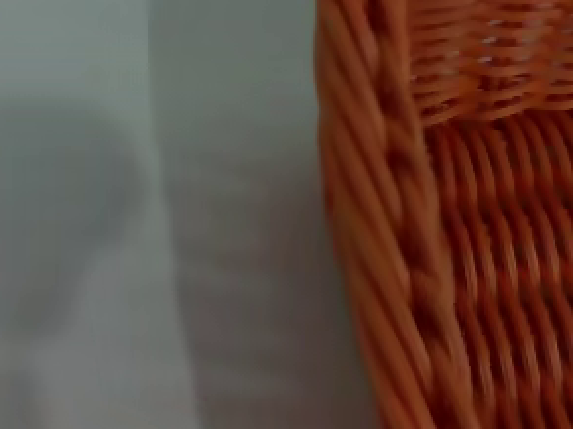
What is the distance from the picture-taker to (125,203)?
0.28 metres

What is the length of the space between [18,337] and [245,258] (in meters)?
0.06

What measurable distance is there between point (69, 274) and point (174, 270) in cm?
2.5

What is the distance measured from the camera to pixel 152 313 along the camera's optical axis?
0.28 metres

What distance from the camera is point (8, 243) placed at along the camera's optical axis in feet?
0.88

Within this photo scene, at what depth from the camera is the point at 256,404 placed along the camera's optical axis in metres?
0.28

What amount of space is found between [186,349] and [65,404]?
3.0 cm

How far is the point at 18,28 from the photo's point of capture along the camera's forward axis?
11.32 inches

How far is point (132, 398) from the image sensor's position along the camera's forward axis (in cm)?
26.7

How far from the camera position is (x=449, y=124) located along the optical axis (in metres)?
0.31

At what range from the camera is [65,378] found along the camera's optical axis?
264 mm

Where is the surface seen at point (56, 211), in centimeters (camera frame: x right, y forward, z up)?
(-5.3, 27.5, 0.1)

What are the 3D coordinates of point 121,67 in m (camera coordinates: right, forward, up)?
(-0.041, 0.293, 0.036)

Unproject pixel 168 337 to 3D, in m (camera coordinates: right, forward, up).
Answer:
(-0.027, 0.275, -0.028)

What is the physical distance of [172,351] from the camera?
274 millimetres

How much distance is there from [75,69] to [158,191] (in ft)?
0.12
